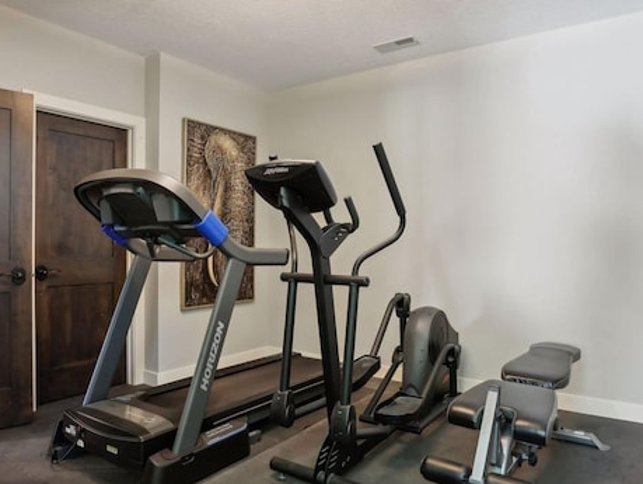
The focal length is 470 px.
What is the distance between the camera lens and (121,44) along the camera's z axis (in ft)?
13.1

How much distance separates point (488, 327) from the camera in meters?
3.84

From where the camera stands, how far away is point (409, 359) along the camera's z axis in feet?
10.2

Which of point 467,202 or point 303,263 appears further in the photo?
point 303,263

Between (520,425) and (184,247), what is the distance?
6.16 feet

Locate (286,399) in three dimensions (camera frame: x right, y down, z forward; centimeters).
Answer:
(-18, 80, 242)

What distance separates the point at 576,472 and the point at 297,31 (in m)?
3.49

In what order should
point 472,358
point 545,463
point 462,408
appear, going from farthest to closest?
point 472,358 > point 545,463 > point 462,408

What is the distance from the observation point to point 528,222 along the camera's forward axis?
367 cm

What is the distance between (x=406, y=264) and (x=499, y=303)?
883mm

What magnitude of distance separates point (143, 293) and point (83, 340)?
0.59m

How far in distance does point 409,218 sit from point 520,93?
1354 mm

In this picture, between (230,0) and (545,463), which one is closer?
(545,463)

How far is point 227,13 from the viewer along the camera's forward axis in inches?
134

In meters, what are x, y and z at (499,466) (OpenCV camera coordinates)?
(0.77, 0.96, 2.00)

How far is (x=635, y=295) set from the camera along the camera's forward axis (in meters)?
3.25

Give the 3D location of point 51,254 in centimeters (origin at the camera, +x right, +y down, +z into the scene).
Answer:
(-210, 10, 379)

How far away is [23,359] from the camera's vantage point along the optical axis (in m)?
3.26

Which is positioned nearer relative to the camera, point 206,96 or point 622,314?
point 622,314

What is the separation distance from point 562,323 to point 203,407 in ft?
8.74

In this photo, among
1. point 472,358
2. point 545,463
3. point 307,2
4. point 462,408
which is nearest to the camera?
point 462,408

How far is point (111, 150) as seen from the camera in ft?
13.5

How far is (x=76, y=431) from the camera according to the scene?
259 centimetres
